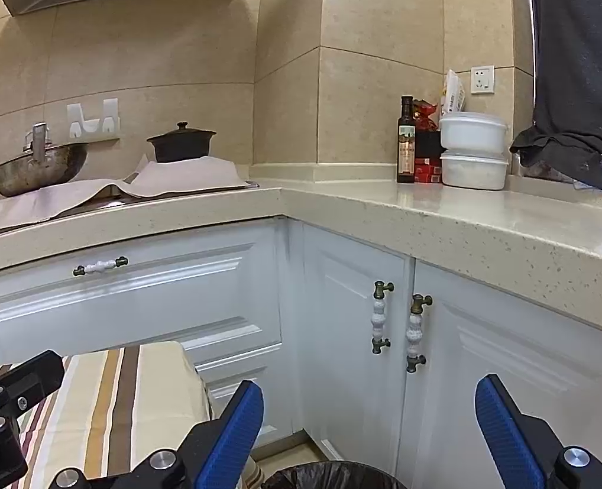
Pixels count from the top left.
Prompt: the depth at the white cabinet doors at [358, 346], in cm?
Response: It's 63.1 cm away.

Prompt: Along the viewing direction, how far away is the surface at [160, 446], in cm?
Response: About 33.4 cm from the camera.

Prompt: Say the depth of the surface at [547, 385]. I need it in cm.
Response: The camera is 29.6 cm from the surface at [547, 385].

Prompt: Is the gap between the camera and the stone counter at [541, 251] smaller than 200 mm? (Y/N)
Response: N

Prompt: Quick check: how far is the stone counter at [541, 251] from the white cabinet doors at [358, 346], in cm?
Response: It's about 41.7 cm.

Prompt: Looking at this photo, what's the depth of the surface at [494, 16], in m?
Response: About 0.807 m from the camera.

